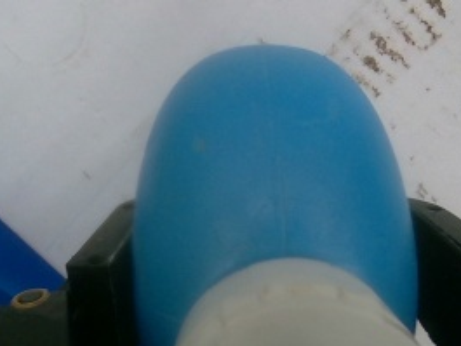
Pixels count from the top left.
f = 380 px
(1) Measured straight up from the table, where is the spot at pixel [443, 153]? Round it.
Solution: 0 cm
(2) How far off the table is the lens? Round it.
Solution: 22 cm
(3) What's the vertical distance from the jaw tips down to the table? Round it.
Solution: 11 cm
